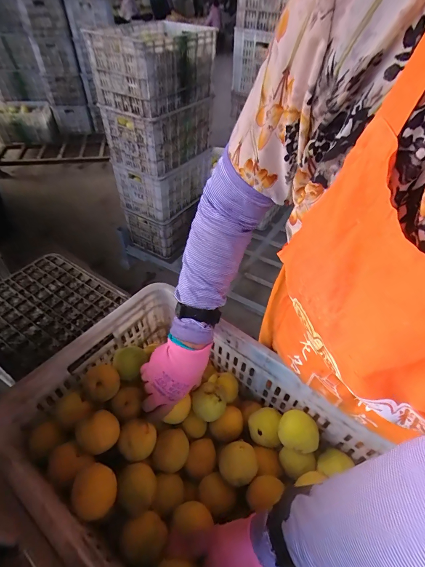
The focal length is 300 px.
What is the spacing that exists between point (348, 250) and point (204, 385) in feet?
1.209

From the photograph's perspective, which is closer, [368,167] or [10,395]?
[368,167]

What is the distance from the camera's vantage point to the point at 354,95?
0.683ft

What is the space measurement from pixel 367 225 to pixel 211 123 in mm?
1713

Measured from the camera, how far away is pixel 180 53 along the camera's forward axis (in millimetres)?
1277

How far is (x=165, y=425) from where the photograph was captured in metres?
0.499

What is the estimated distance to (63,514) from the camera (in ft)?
1.164

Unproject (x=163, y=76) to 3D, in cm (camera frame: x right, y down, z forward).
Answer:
(-20.8, -86.8, 125.3)

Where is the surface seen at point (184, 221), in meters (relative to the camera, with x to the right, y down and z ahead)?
(-0.177, -0.383, 1.853)

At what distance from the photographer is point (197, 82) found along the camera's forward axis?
143.0cm

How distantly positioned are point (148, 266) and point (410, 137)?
6.551ft

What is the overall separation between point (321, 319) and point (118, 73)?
1439 millimetres

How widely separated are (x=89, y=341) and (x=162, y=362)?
138mm

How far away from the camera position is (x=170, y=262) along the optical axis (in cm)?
186.7

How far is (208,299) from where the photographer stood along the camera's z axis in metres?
0.429

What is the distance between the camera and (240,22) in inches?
54.50

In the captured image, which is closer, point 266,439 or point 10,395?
point 10,395

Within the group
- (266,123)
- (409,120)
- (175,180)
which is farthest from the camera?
(175,180)

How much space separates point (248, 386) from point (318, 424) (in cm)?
13.6

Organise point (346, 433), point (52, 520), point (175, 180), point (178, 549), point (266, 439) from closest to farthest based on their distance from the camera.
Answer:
1. point (52, 520)
2. point (178, 549)
3. point (346, 433)
4. point (266, 439)
5. point (175, 180)

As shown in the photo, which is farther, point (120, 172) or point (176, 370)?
point (120, 172)

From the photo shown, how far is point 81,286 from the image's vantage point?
0.948 m

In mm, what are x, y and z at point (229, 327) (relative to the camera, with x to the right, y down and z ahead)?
(29, 75, 514)
